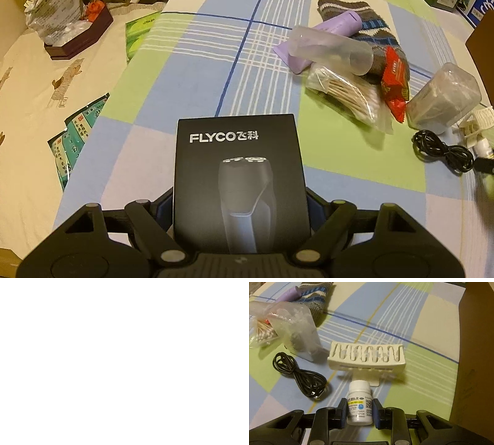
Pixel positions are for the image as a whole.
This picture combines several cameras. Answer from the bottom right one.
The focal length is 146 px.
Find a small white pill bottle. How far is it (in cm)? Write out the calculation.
Pixel: (359, 401)
Edges: (347, 402), (372, 402)
Size in the image = 372 − 347 = 25 px
Physical size ≈ 2.2 cm
Depth = focal length × physical size ÷ size in the image = 146 × 2.2 ÷ 25 = 12.8 cm
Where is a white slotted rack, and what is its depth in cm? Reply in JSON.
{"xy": [367, 356], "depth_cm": 15.5}
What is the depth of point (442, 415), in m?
0.157
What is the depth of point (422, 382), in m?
0.181
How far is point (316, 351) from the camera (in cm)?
19.2
